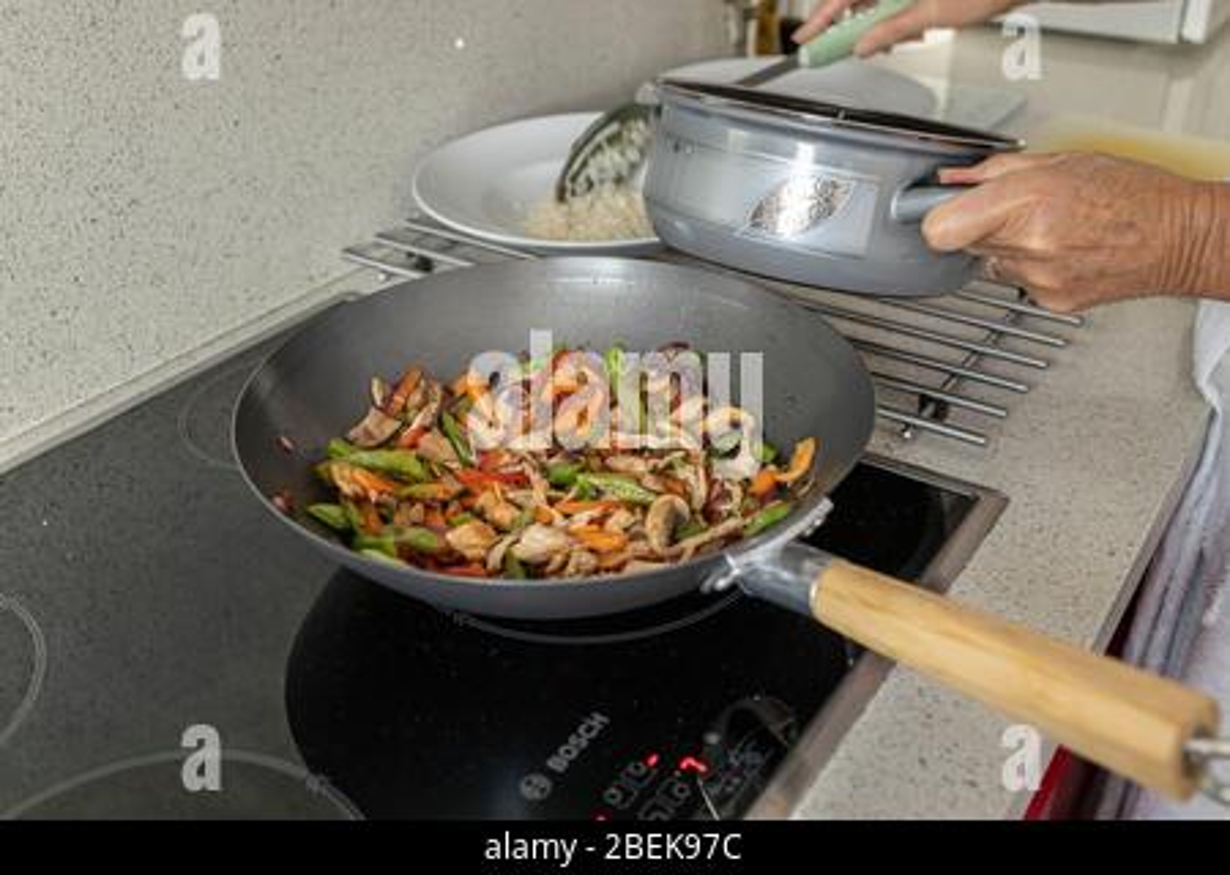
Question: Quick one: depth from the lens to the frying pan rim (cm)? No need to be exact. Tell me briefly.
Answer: 75 cm from the camera.

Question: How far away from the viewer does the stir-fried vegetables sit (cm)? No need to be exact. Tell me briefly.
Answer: About 90 cm from the camera.

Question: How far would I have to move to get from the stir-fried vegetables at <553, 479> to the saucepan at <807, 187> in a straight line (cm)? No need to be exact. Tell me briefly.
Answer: ~19 cm

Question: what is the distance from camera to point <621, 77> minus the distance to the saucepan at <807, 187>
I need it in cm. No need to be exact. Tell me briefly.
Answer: Around 50 cm deeper.

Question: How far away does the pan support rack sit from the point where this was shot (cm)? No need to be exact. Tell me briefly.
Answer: Maybe 108 cm.

